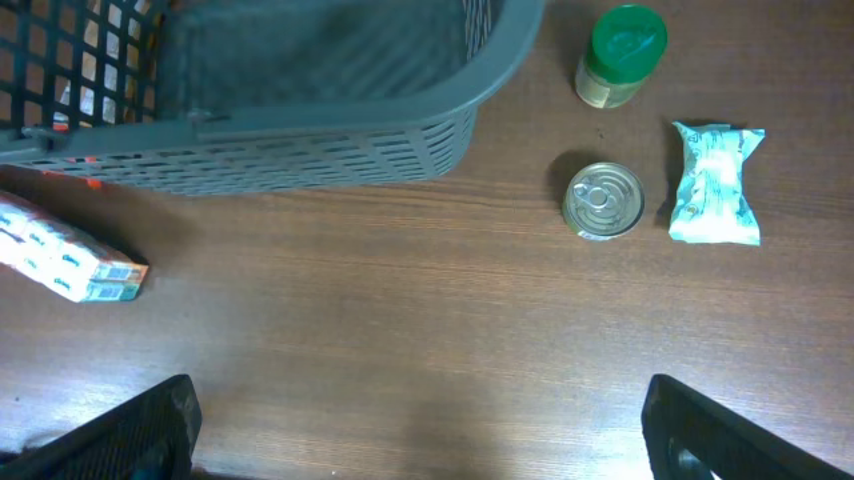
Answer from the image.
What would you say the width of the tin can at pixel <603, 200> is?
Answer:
I'd say 7.5 cm.
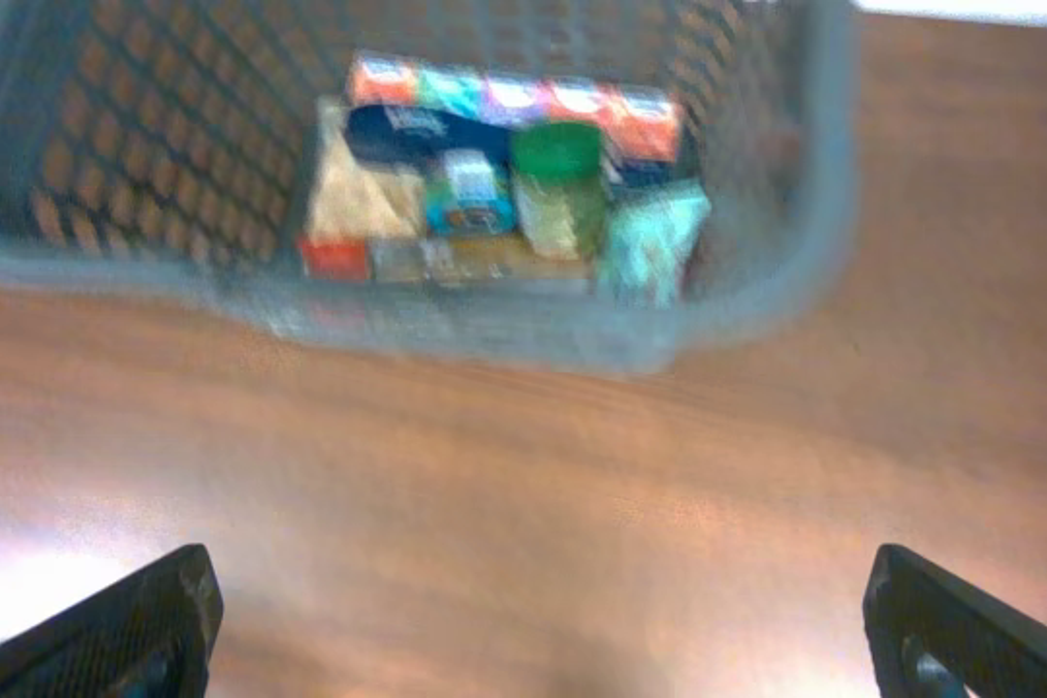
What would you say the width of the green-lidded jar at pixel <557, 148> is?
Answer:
I'd say 6.3 cm.
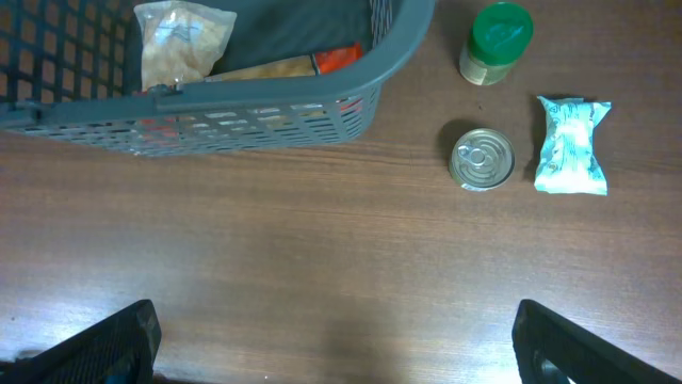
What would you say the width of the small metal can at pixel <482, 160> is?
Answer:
I'd say 7.5 cm.
